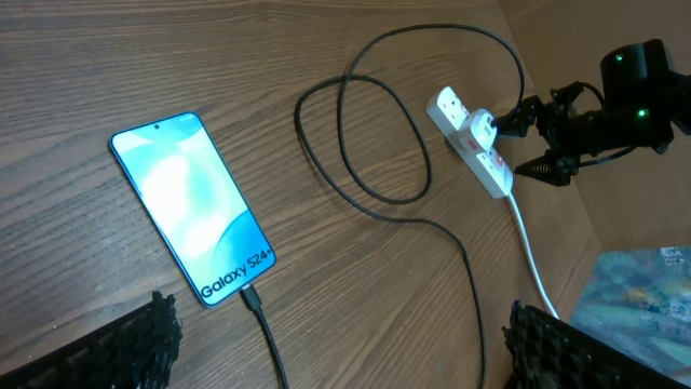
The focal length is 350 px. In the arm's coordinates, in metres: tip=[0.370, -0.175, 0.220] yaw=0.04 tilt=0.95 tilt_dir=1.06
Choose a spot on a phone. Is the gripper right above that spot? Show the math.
Phone: pixel (166, 152)
Spot straight below the gripper: (169, 309)
Error right in the image ≈ -0.022 m
Error up in the image ≈ 0.123 m
Image right, in the arm's axes = (cos(yaw), sin(yaw)) = (cos(0.04), sin(0.04)) = (0.999, 0.040)
Image up, in the arm's axes = (-sin(yaw), cos(yaw)) = (-0.040, 0.999)
Move = error right * image right + error up * image up = -0.022 * (0.999, 0.040) + 0.123 * (-0.040, 0.999) = (-0.027, 0.122) m
New position = tip + move = (0.370, -0.175) + (-0.027, 0.122) = (0.343, -0.053) m
Distance to move = sqrt((-0.027)^2 + 0.122^2) = 0.125 m
Lined up (within 0.02 m)? 0.125 >= 0.02, so no
